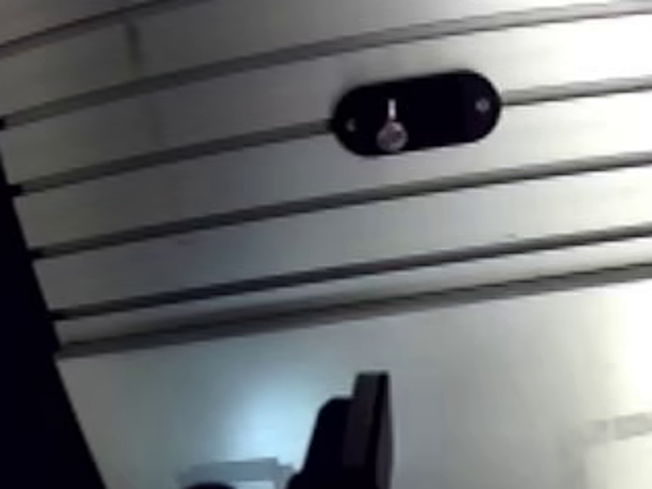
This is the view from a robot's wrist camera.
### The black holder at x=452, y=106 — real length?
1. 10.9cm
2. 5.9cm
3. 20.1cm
1. 10.9cm

